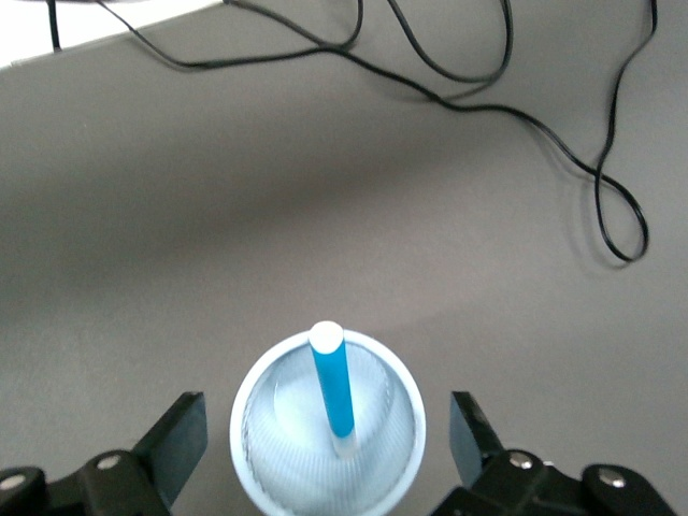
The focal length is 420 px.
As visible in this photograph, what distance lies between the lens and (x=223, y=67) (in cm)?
32.8

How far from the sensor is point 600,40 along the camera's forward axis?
1.149 ft

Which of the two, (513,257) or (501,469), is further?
(513,257)

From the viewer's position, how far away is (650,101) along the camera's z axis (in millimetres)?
341

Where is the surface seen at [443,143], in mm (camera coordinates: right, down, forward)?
(75, -91, 325)

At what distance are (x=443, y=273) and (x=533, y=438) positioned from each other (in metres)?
0.129

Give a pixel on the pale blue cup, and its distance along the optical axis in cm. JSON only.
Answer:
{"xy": [289, 462], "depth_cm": 23.7}

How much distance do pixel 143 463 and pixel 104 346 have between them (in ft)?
0.668

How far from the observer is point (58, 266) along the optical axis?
29.1 cm

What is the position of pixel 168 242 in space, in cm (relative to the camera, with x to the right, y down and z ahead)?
(-12.9, -1.2, 29.9)

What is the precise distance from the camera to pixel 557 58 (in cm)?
34.5

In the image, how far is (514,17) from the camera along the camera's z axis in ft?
1.149

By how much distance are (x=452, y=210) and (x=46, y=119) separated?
31.4 centimetres

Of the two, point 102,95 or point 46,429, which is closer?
point 46,429

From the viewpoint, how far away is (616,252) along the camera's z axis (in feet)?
1.009

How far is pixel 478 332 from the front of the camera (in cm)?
29.8

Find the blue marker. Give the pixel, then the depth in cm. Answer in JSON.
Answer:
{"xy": [332, 383], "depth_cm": 19.2}

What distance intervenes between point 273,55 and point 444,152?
0.515 feet

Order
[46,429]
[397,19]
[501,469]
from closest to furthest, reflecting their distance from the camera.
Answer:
[501,469], [46,429], [397,19]
